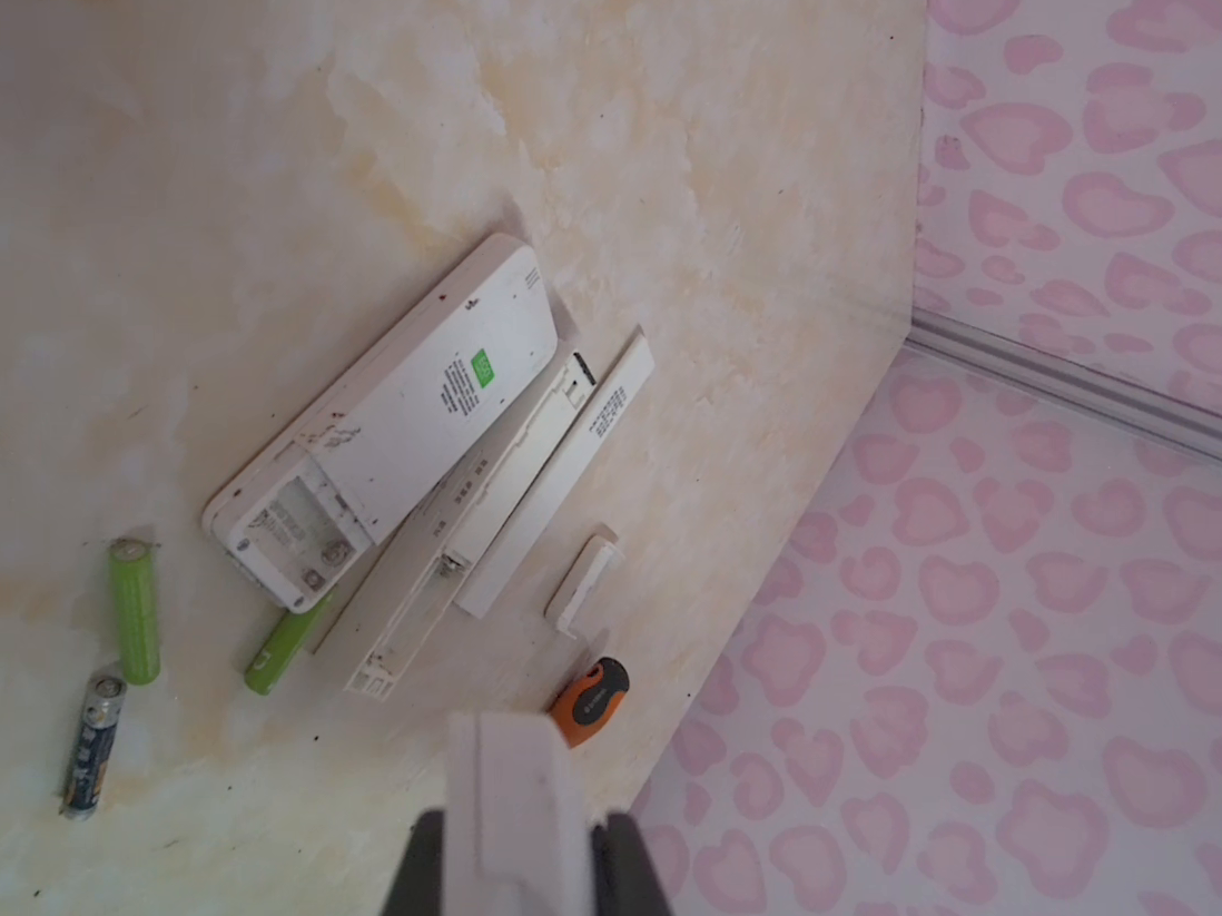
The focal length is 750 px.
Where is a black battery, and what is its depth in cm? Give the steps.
Location: (107, 688)
Opposite edges: (76, 818), (110, 672)
Span in the image = sqrt((110 - 76)^2 + (818 - 672)^2) = 150 px
True span ≈ 4.3 cm
Depth = focal length * true span / span in the image = 750 * 4.3 / 150 = 21.5 cm
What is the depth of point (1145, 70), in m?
0.475
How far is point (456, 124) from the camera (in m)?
0.234
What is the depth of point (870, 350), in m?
0.720
